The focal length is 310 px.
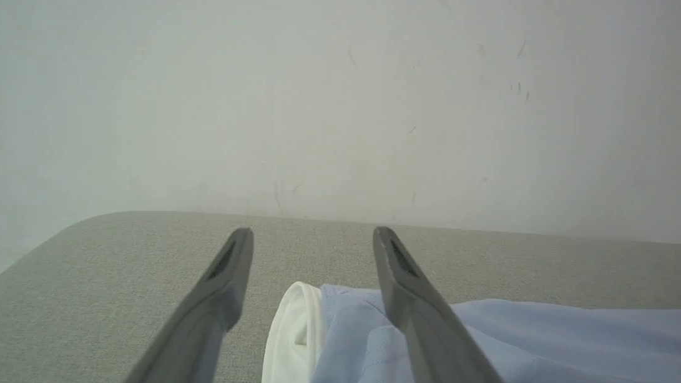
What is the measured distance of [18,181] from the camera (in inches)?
23.33

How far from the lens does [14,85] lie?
506 millimetres

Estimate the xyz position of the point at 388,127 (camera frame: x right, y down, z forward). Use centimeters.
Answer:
(8.4, -11.3, 55.5)

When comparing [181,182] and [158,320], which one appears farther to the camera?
[181,182]

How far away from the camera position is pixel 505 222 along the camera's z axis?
64.3 cm

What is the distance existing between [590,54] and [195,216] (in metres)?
0.676

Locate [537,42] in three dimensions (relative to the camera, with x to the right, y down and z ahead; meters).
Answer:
(0.312, -0.238, 0.498)

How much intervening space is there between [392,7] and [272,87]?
22.6 cm

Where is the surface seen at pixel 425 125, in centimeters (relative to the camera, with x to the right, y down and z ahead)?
(14.9, -11.5, 55.5)

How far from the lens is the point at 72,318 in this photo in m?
0.255

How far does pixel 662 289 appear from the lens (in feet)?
1.173

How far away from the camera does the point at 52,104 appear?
0.525 metres

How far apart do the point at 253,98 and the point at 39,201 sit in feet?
1.763

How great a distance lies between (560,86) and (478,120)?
142 millimetres

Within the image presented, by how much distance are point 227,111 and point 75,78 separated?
273 mm

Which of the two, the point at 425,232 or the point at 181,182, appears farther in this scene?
the point at 181,182

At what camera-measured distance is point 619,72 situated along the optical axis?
520mm

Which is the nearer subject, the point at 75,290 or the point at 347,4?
the point at 75,290

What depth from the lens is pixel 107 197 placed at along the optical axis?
0.610 m

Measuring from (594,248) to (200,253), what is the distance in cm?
53.0

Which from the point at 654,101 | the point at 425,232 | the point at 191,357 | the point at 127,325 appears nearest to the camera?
the point at 191,357

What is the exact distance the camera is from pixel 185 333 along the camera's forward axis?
6.2 centimetres

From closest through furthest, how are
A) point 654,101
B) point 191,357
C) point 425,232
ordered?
point 191,357, point 425,232, point 654,101
